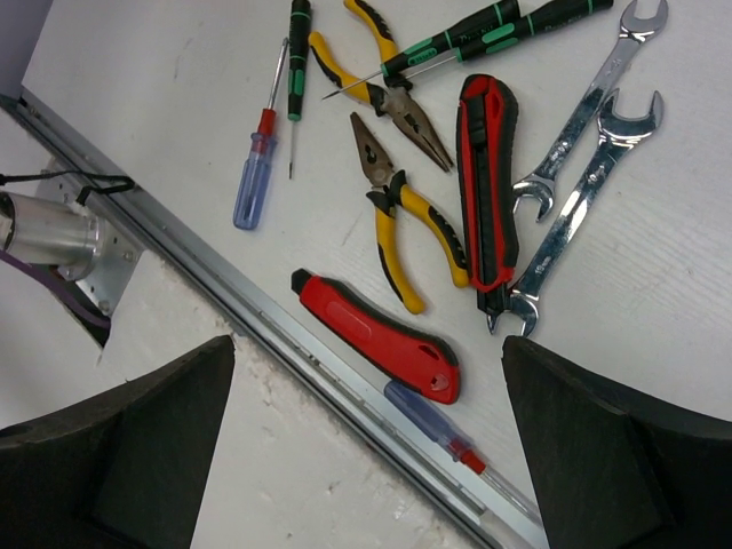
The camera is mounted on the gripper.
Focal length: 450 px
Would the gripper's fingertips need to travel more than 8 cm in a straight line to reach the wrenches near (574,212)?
Yes

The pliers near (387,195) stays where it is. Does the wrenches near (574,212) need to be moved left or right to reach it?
Left

